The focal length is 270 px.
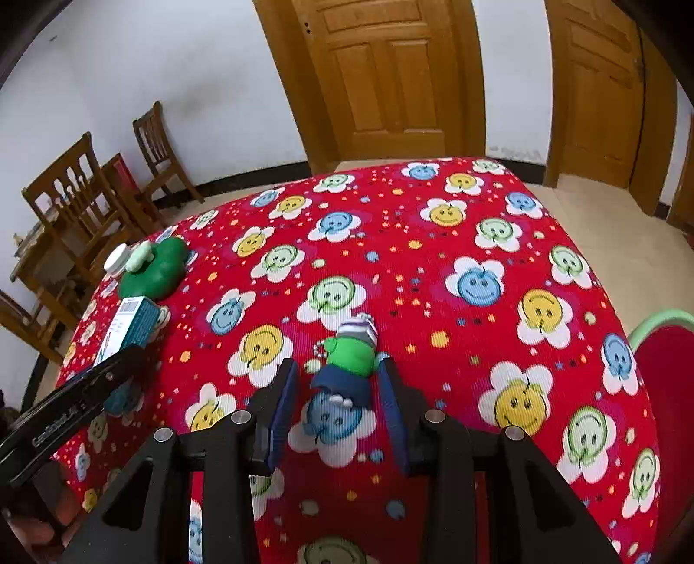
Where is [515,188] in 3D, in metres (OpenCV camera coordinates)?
(0.157, -0.098, 0.191)

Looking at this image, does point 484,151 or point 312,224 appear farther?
point 484,151

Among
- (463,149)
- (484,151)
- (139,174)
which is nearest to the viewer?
(484,151)

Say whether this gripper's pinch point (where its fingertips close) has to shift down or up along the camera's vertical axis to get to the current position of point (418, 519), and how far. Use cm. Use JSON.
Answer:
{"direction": "down", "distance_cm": 5.2}

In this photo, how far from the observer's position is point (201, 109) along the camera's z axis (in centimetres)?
120.4

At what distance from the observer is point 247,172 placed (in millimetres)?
1585

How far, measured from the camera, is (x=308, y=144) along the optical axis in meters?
1.323

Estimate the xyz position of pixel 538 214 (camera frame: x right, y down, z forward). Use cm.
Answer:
(15.7, -6.5, 16.3)

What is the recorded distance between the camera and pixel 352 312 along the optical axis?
150mm

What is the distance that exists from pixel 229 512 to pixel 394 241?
174 millimetres

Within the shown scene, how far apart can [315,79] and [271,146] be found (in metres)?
0.491

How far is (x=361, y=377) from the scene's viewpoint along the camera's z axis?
0.115 m

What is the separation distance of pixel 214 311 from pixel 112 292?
8.75 inches

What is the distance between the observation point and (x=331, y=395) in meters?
0.114

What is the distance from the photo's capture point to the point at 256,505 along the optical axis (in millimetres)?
91

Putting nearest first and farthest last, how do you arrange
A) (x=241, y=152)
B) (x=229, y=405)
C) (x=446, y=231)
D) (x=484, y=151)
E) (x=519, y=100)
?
(x=229, y=405)
(x=446, y=231)
(x=519, y=100)
(x=484, y=151)
(x=241, y=152)

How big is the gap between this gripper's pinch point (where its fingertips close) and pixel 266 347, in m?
0.048

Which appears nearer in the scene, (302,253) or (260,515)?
(260,515)

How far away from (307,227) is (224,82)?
5.156 ft

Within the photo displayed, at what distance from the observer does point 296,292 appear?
168 mm

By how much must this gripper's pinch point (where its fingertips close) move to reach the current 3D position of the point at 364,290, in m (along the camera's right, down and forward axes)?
(0.013, -0.040, 0.028)

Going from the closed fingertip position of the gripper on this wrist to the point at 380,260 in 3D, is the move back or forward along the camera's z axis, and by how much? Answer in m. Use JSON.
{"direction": "forward", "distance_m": 0.041}

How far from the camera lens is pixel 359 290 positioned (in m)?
0.158

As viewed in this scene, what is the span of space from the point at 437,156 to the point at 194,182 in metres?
1.743

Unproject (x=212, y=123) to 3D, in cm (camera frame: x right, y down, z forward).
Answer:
(-81.3, -109.8, 129.2)

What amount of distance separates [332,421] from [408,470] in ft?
0.180

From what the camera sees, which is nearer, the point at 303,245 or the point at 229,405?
the point at 229,405
